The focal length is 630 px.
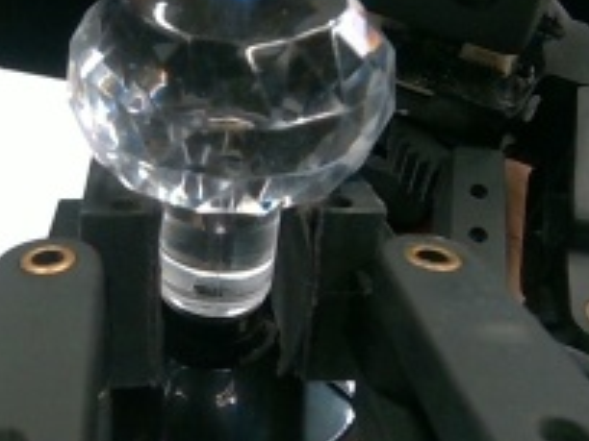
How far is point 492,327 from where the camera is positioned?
66 millimetres

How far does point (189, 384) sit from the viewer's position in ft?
0.303

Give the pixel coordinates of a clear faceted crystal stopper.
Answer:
(226,79)

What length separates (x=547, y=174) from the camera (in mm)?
135

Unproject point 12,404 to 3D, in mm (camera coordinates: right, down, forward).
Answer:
(-23, 15, 48)

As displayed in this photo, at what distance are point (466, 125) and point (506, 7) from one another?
2.4 cm

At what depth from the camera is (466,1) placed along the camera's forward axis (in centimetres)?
13.4

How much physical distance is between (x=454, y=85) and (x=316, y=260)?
0.225 feet

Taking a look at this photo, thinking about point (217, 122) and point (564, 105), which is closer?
point (217, 122)

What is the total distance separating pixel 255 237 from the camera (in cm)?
8.9

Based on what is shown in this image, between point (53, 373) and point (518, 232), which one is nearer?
point (53, 373)

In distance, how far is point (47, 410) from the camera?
0.048 m

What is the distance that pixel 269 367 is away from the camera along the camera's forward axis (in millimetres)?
95

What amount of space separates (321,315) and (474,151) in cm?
6.6

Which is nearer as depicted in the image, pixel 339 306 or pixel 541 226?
pixel 339 306

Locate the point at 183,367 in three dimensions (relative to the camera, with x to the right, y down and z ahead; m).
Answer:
(-0.017, 0.022, 0.094)

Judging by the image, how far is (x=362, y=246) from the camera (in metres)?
0.085
